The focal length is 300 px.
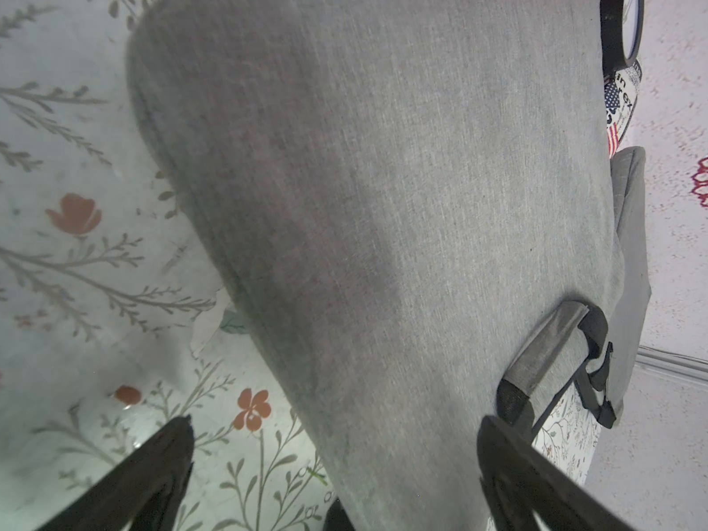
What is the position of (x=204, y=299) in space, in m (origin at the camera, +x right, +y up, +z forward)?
(-0.059, -0.013, 0.116)

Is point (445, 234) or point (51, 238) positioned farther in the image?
point (445, 234)

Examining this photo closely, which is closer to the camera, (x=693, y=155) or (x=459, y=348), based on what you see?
(x=459, y=348)

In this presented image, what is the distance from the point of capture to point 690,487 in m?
0.601

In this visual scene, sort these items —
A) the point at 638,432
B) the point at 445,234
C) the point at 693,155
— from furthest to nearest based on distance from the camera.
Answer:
1. the point at 638,432
2. the point at 693,155
3. the point at 445,234

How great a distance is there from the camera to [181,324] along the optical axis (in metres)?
0.112

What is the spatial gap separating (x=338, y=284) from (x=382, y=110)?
7.2 cm

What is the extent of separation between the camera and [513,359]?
227mm

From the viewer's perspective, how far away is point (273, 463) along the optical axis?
14.2 centimetres

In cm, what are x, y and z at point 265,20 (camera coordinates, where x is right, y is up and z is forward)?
(-3.1, 7.9, 10.0)

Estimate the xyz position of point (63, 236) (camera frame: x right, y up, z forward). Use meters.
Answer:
(-0.091, 0.008, 0.090)

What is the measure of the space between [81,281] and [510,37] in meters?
0.239

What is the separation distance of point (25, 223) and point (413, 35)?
0.513 feet

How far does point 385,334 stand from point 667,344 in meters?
0.941

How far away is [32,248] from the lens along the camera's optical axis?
0.281 feet

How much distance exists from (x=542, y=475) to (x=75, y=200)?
147 millimetres

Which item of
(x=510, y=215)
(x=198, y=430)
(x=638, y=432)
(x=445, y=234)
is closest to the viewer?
(x=198, y=430)

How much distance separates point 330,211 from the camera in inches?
4.73

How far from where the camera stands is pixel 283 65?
10.3 cm

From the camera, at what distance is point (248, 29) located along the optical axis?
0.324ft

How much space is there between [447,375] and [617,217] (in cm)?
37.7

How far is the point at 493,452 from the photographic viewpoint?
0.086 metres

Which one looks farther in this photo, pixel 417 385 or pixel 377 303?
pixel 417 385
